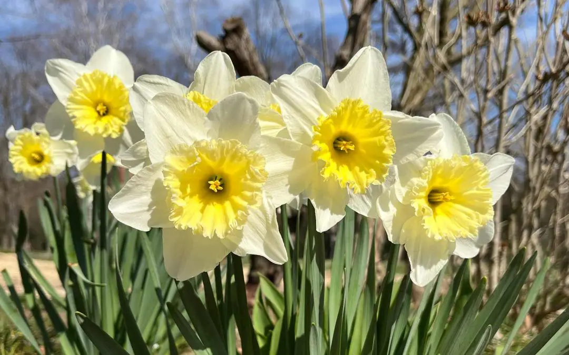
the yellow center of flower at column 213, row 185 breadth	53 mm
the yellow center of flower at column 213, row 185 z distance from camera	252 mm
